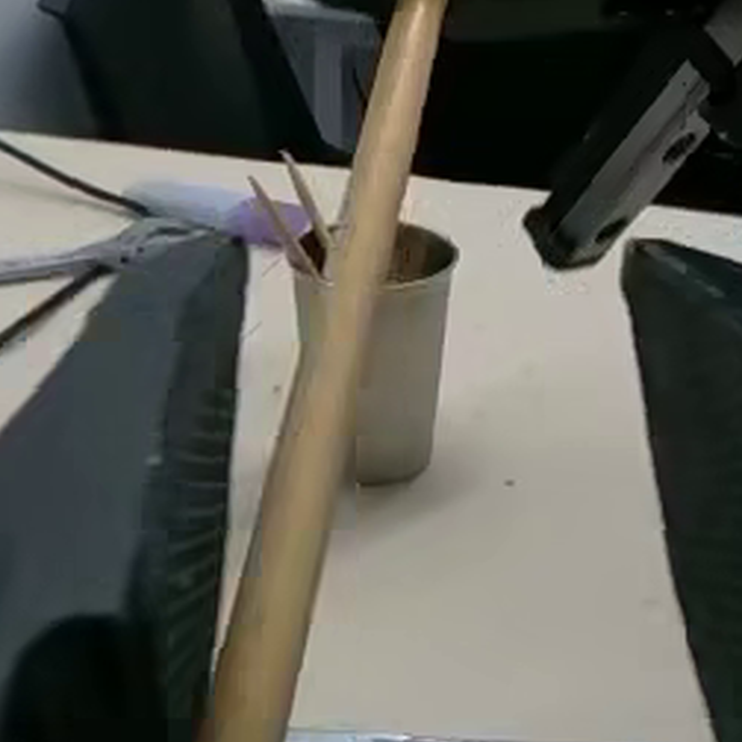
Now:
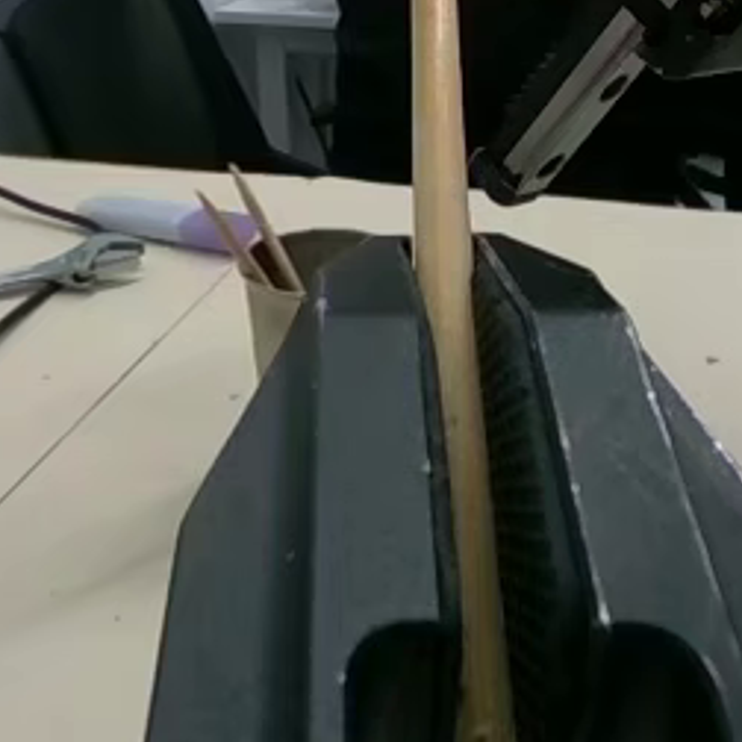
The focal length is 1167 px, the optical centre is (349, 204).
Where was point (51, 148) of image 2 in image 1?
[104, 131]
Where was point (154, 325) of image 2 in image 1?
hidden
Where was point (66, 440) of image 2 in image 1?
hidden
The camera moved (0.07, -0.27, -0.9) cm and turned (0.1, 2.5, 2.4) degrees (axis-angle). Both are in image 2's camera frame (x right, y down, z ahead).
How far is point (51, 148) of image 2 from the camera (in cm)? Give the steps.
Same point in image 1: (104, 131)
Lens distortion: small
With the camera's turn undone = (104, 131) rotated by (-0.1, -2.5, -2.4) degrees = (48, 144)
Parallax in y = 144 - 148 = -4 px, too small to triangulate
Estimated depth ≈ 98.7 cm
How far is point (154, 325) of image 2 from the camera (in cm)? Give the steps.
Same point in image 1: hidden, so can't triangulate
Estimated depth ≈ 57.3 cm
